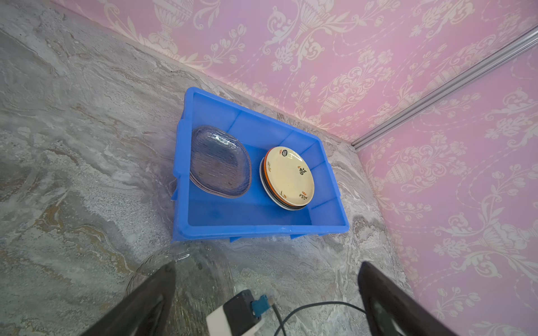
Compared with the cream plate at (290, 174), is point (429, 139) closer to the camera? Reply YES or NO. Answer: NO.
Compared with point (255, 171), is point (251, 107) closer to the camera? Reply YES or NO. Answer: NO.
Compared with point (46, 225), is point (260, 43) closer to the camera? Reply YES or NO. Answer: NO.
Point (302, 64) is how far from the camera? Answer: 0.562 meters.
What is the distance between the camera and point (321, 86)? Answer: 0.636 meters.
